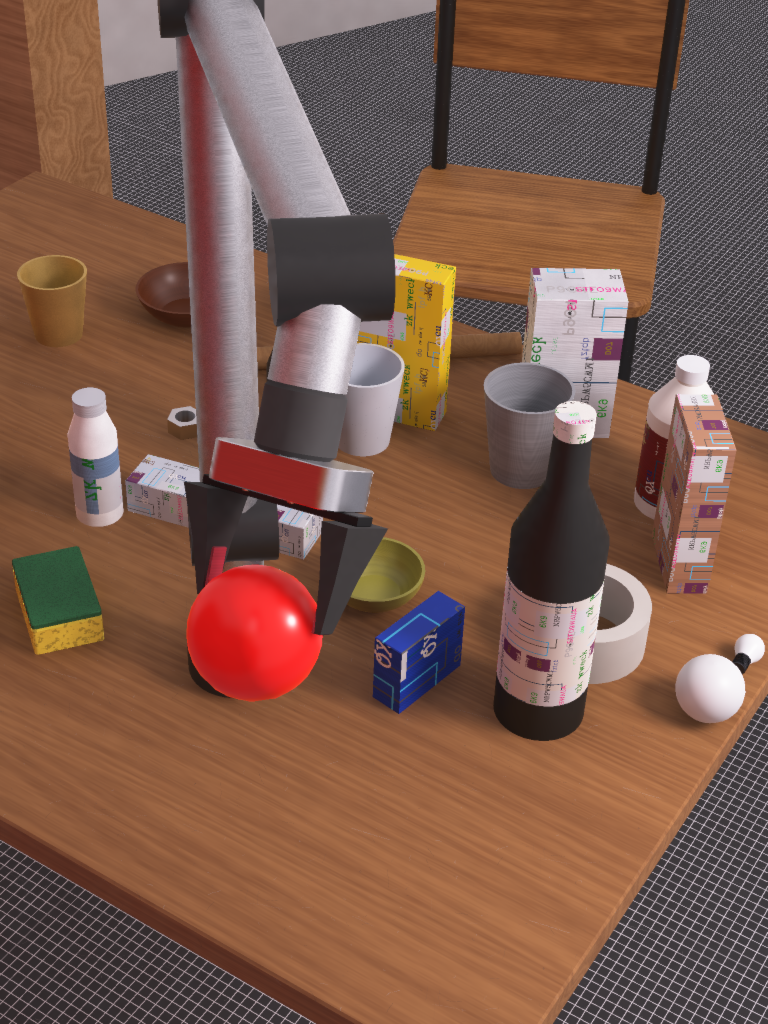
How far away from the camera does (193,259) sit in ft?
3.854

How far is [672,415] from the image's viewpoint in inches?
57.90

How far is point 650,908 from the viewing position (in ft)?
7.369

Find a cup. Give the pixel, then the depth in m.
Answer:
[521,430], 1.555 m

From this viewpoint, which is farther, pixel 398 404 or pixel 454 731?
pixel 398 404

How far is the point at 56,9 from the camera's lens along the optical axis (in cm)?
238.7

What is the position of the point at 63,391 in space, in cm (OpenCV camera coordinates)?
(-33.6, -12.6, 171.8)

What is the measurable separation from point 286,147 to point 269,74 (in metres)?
0.065

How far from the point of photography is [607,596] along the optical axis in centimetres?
145.0

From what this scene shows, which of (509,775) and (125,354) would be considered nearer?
(509,775)

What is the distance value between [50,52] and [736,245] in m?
1.837

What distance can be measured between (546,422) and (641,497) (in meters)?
0.122

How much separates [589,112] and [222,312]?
3.253 meters

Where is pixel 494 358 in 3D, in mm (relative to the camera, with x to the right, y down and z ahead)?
(121, -168, 1793)

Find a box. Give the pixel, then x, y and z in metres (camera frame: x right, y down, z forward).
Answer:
(579, 332), at (0.191, -0.175, 1.601)

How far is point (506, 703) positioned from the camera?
4.393 ft

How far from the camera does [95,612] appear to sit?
139.8cm

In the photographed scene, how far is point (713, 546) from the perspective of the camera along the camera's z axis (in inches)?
57.48

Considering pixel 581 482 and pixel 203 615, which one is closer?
pixel 203 615
